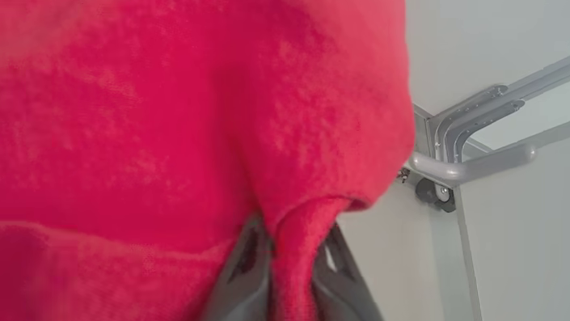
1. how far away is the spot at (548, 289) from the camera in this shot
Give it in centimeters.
Approximately 64.6 cm.
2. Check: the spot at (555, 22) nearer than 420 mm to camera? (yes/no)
no
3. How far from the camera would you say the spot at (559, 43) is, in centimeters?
Close to 71.2 cm.
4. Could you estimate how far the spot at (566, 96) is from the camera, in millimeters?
About 790 mm.
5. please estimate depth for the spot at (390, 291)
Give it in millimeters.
Maybe 743 mm.
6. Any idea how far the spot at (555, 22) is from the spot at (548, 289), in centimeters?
The distance is about 44.6 cm.
